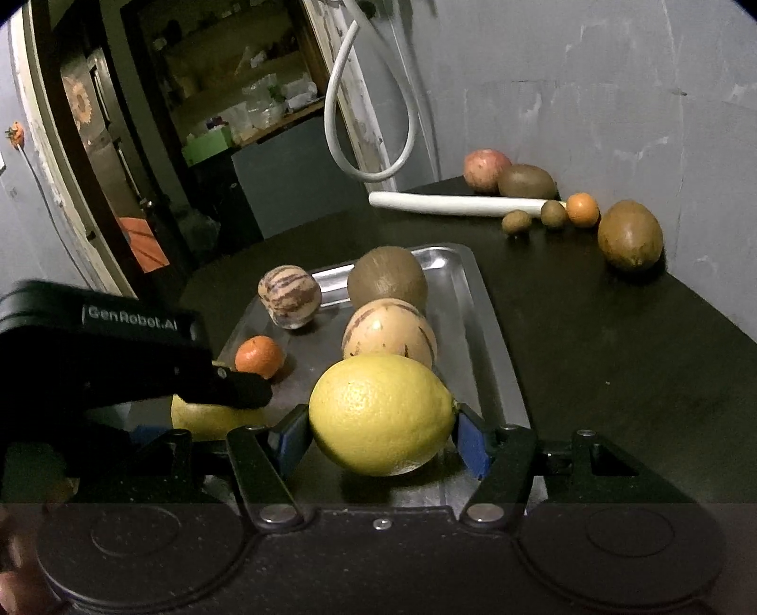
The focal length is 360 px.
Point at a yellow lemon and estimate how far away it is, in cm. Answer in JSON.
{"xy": [381, 414], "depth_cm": 11.3}
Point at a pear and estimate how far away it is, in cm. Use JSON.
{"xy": [208, 419], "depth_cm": 15.4}
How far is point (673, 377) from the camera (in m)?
0.151
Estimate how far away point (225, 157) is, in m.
1.661
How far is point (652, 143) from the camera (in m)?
0.181
